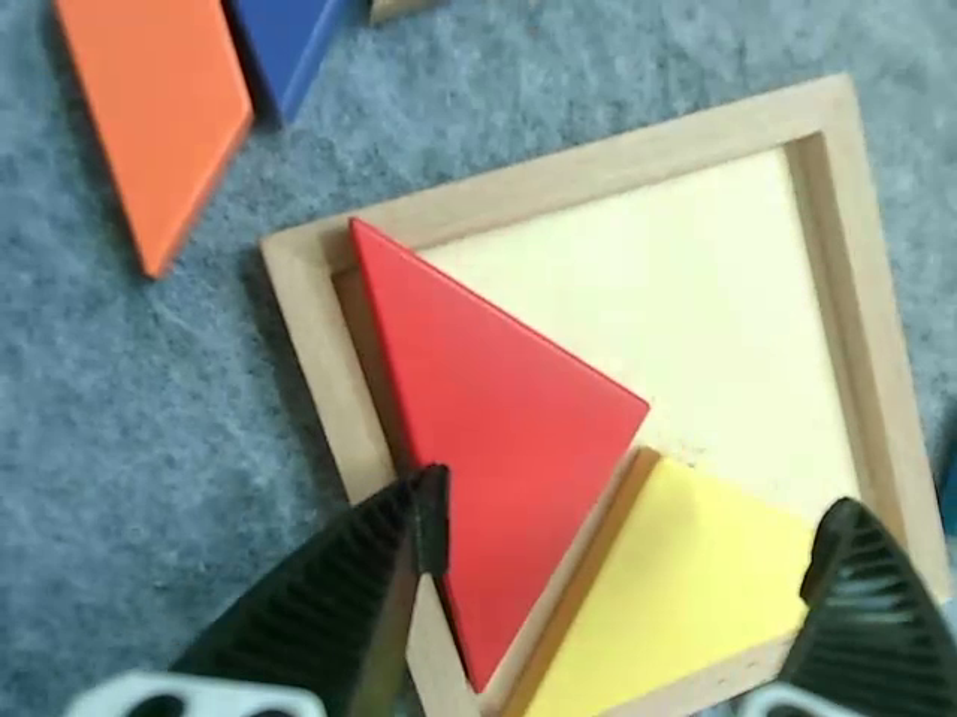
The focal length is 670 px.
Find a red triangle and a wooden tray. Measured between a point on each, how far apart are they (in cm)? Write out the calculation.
Red triangle: pixel (530, 426), depth ≈ 12.4 cm
Wooden tray: pixel (712, 235), depth ≈ 13.9 cm
Gap in the image plane ≈ 5.4 cm
Depth gap = 13.9 - 12.4 = 1.5 cm
Total distance = sqrt(gap in the image plane^2 + depth gap^2) = sqrt(5.4^2 + 1.5^2) = 5.6 cm
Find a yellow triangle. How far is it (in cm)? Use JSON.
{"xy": [696, 583], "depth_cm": 14.0}
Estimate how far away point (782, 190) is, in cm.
14.1
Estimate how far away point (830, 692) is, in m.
0.074
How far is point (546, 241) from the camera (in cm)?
13.2
